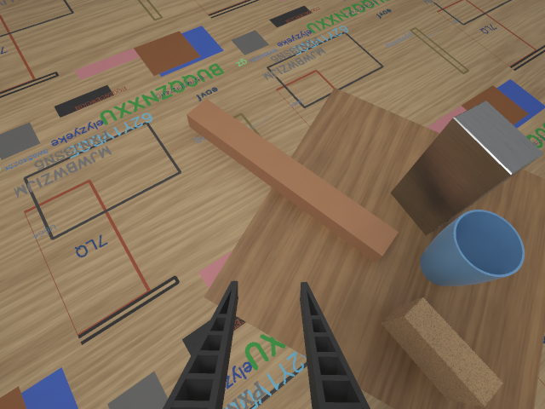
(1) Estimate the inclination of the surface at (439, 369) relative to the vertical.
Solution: ~0°.
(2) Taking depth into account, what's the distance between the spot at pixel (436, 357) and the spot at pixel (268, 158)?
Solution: ~0.245 m.
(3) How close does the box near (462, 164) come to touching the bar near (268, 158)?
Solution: ~0.038 m.
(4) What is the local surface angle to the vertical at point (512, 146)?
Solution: ~90°.
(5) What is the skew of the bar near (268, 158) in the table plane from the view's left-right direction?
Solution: ~39°.
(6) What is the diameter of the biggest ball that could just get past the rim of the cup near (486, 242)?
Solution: ~0.056 m.
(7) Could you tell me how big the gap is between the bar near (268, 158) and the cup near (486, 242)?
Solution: ~0.031 m.
